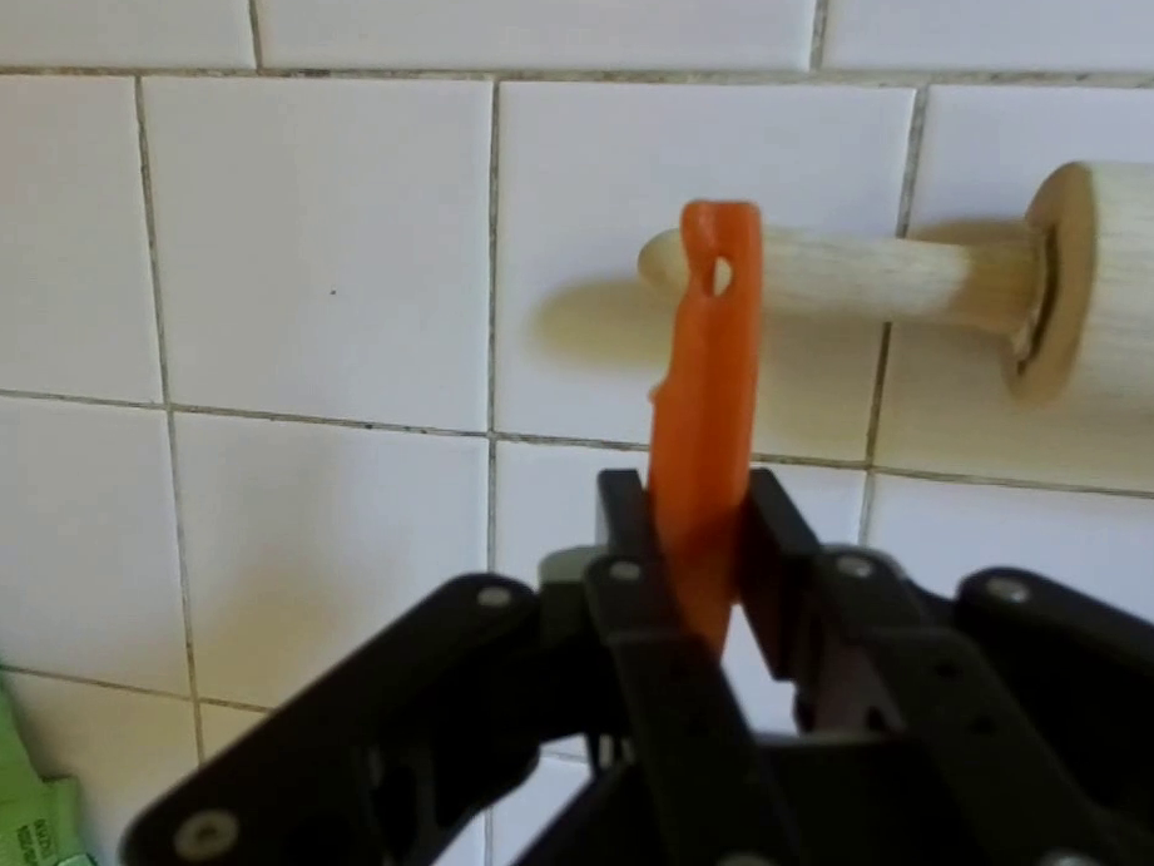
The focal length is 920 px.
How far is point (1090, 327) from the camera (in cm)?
18.7
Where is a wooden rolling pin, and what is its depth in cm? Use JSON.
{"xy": [1145, 300], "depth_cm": 18.3}
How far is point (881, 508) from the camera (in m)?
0.263
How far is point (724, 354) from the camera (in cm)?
15.2
